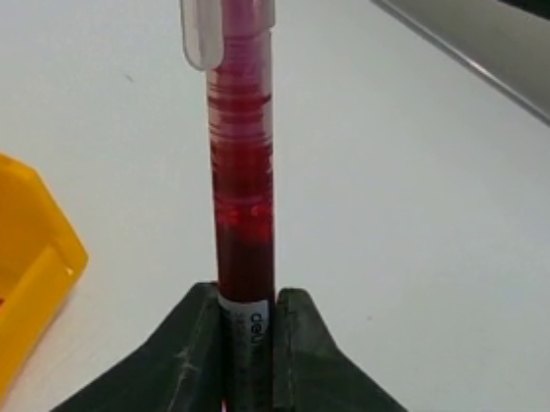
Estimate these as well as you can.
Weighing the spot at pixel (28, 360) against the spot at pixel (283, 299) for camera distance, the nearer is the spot at pixel (283, 299).
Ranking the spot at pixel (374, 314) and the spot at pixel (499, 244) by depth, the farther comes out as the spot at pixel (499, 244).
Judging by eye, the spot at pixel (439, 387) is 48.8 centimetres from the camera.
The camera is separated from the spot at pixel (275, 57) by 63.6 centimetres.
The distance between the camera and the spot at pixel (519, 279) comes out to 57.4 centimetres.
